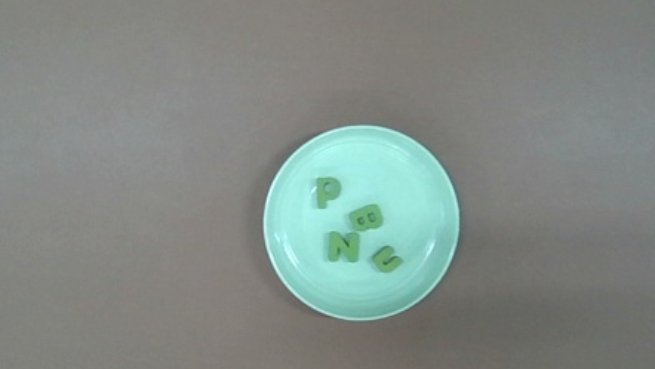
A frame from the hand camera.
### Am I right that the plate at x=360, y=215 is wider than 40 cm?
no

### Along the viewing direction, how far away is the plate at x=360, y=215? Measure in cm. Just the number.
60.1

